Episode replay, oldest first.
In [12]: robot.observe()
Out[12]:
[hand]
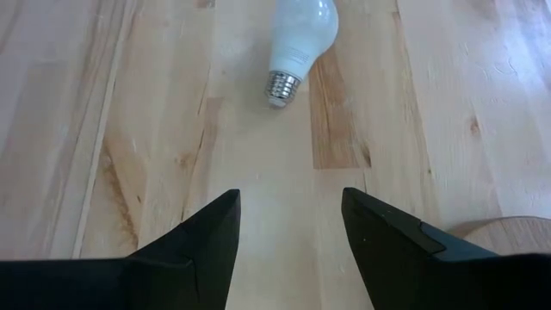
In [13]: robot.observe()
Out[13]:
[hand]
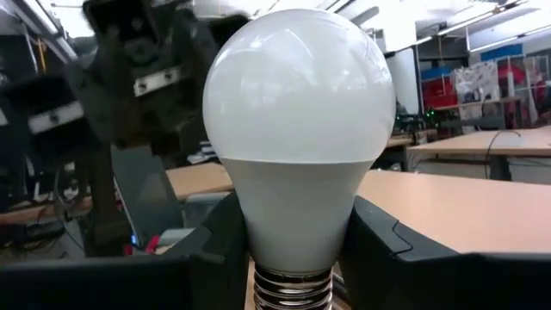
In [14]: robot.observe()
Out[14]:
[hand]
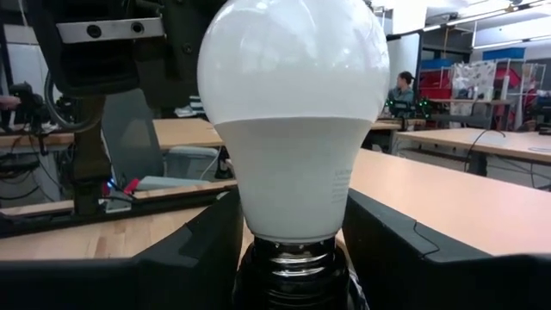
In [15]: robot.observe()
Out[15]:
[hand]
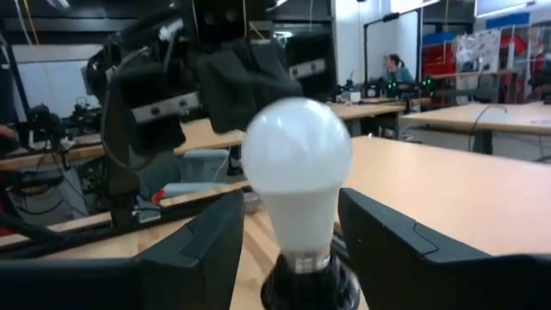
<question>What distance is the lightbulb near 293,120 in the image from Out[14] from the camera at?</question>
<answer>Depth: 0.072 meters.</answer>
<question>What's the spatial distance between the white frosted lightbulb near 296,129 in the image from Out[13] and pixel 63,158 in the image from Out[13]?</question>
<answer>Best guess: 0.191 meters.</answer>
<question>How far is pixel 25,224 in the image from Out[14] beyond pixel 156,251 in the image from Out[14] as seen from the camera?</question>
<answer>My estimate is 0.486 meters.</answer>
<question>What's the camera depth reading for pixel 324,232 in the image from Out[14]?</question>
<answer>I'd estimate 0.085 meters.</answer>
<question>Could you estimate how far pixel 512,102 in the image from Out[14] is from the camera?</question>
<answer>The camera is 3.566 meters from pixel 512,102 in the image from Out[14].</answer>
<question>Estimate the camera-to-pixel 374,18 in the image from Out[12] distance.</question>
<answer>0.277 meters, roughly.</answer>
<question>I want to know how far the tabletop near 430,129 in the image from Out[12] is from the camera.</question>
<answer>Around 0.235 meters.</answer>
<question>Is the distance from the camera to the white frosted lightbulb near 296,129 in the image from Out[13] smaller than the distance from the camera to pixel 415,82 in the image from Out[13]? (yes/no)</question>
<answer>Yes.</answer>
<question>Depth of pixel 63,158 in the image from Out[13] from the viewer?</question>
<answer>It's about 0.189 meters away.</answer>
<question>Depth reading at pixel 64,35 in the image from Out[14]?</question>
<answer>It's about 0.132 meters away.</answer>
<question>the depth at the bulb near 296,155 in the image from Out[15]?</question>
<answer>About 0.123 meters from the camera.</answer>
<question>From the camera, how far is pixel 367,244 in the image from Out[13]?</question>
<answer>Looks like 0.074 meters.</answer>
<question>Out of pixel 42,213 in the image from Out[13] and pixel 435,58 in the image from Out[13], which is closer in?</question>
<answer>Pixel 42,213 in the image from Out[13] is nearer the lens.</answer>
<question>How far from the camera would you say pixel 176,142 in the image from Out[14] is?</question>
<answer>Estimated at 1.631 meters.</answer>
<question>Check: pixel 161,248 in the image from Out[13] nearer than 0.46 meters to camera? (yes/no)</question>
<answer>No.</answer>
